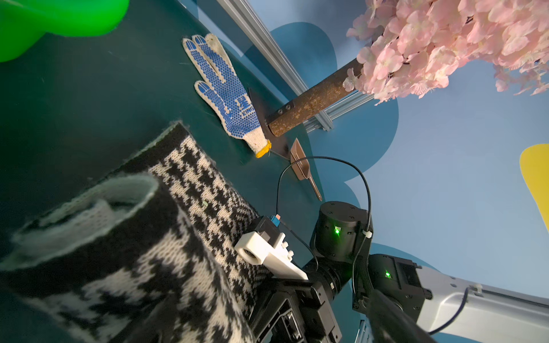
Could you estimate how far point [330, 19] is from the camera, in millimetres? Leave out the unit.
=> 425
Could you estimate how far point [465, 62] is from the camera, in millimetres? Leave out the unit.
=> 292
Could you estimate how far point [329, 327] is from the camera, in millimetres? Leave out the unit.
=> 204
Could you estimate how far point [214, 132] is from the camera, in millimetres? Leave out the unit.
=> 291
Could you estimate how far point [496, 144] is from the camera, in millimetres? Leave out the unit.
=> 535
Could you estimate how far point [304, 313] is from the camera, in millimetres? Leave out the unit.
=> 214
